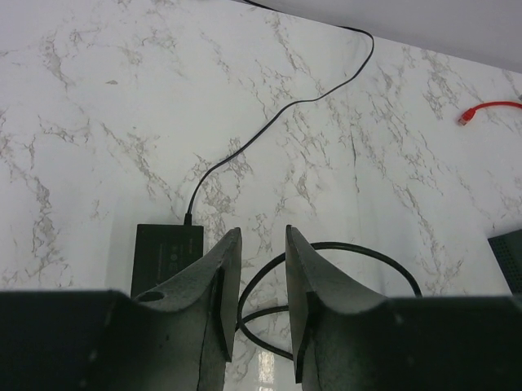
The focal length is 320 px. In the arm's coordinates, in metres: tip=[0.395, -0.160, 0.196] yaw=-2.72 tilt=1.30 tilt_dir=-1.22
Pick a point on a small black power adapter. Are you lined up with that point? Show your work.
Small black power adapter: pixel (167, 253)
Spot straight below the gripper: (214, 287)
Gap right in the picture ≈ -0.046 m
Gap up in the picture ≈ 0.022 m
Picture right, in the arm's axes = (cos(yaw), sin(yaw)) = (cos(-2.72), sin(-2.72)) = (-0.912, -0.409)
Picture up, in the arm's axes = (-sin(yaw), cos(yaw)) = (0.409, -0.912)
Move = gap right × picture right + gap up × picture up = -0.046 × (-0.912, -0.409) + 0.022 × (0.409, -0.912) = (0.051, -0.001) m
Target = tip + move = (0.395, -0.160) + (0.051, -0.001) = (0.446, -0.161) m
Distance to move = √(0.051² + (-0.001)²) = 0.051 m
Lined up (within 0.02 m)? 0.051 ≥ 0.02, so no
